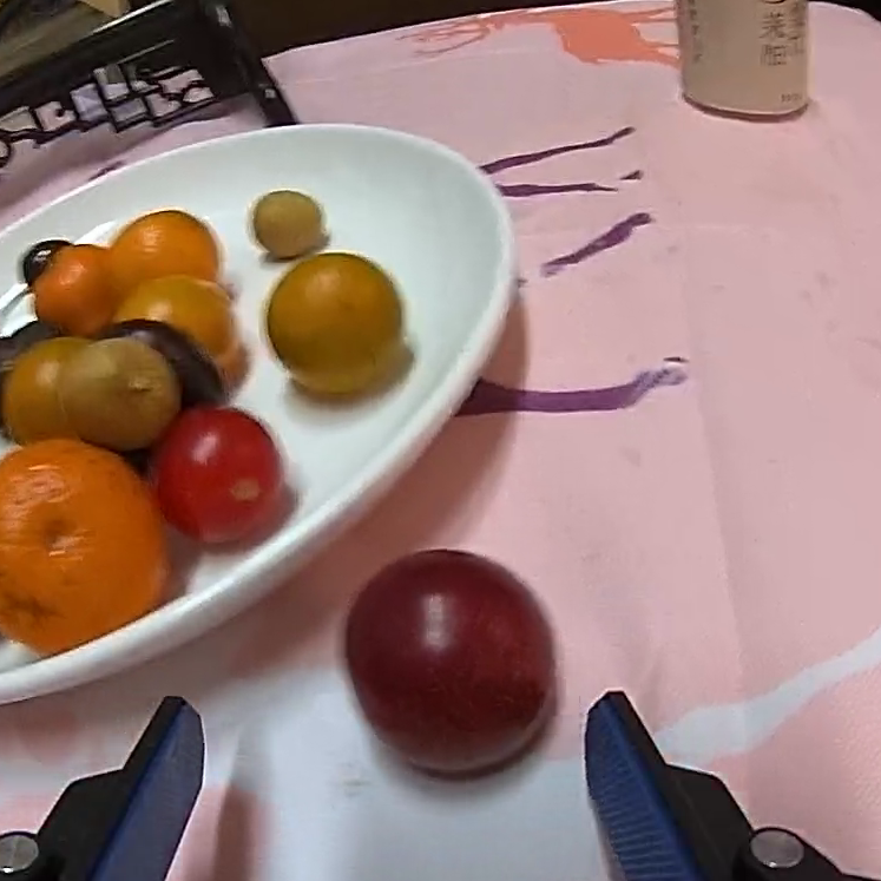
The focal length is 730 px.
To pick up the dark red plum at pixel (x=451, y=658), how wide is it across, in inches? approximately 1.3 in
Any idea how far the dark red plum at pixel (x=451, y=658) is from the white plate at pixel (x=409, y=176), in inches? approximately 7.0 in
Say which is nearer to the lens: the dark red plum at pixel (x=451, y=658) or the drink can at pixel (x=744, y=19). the dark red plum
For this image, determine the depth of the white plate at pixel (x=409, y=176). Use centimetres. approximately 22.4 cm
